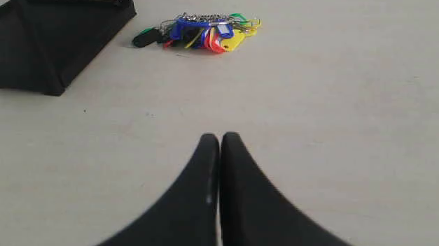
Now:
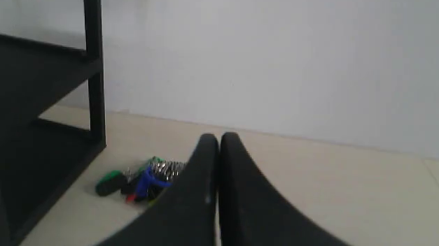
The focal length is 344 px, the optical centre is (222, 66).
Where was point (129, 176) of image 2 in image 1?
[162, 30]
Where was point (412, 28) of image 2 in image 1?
out of view
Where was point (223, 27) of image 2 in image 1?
out of view
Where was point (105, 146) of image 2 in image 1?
[135, 14]
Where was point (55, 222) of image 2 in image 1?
[98, 68]
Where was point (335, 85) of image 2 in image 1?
out of view
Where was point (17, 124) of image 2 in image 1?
out of view
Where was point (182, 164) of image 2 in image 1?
[214, 16]
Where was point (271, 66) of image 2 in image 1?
out of view
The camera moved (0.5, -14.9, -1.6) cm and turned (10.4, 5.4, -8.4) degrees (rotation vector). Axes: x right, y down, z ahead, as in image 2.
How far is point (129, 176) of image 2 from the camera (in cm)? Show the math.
In image 1: (162, 30)
Lens distortion: small
Corrected for the turn = (162, 30) rotated by (-10.4, -5.4, 8.4) degrees = (130, 81)
Disparity in y = 81 - 176 = -95 px
Pixels from centre = 81 - 66 = 15 px
Depth = (focal length × move down - pixels from centre × move ahead) / disparity = (344 × (-14.9) - 15 × (-1.6)) / (-95) = (-5125.6 - (-24)) / (-95) = -5101.6 / (-95) = 53.7 cm
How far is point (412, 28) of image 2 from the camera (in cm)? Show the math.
In image 1: out of view, so can't triangulate
Estimated depth ≈ 57.4 cm
